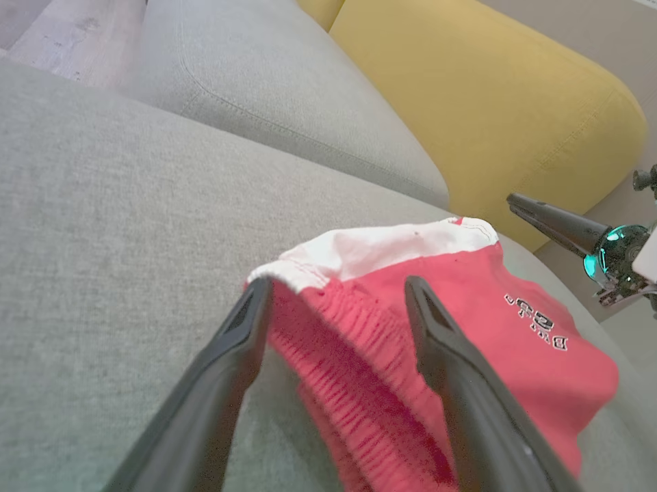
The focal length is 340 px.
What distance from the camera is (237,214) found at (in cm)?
18.4

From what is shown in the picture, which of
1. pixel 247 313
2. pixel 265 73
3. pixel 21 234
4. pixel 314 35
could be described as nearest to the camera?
pixel 247 313

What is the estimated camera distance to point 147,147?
7.45 inches

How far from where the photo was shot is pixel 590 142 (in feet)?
1.980

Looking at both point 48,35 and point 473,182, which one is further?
point 48,35

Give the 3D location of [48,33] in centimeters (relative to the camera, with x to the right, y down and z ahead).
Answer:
(-79.1, -60.3, 94.0)

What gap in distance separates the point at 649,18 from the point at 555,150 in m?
0.491

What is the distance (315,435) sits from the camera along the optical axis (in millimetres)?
117

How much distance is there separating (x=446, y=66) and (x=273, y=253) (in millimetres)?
823

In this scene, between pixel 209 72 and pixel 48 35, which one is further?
pixel 48 35

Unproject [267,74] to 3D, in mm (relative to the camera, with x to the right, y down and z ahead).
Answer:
(-86, -244, 485)

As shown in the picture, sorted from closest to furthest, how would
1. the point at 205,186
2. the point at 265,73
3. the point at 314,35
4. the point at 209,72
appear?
the point at 205,186 < the point at 209,72 < the point at 265,73 < the point at 314,35

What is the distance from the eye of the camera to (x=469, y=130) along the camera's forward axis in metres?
0.724

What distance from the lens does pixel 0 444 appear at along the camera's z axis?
75 mm

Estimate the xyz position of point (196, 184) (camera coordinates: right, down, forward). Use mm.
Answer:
(-73, -34, 188)

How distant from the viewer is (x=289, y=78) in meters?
0.523

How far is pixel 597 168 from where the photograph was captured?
0.644 meters

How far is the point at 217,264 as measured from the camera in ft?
0.493

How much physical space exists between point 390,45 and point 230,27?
582 millimetres

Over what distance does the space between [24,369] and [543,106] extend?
2.564ft

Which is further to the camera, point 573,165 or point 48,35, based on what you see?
point 48,35

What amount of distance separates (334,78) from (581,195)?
0.569 metres

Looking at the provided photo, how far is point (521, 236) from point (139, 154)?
0.780 metres
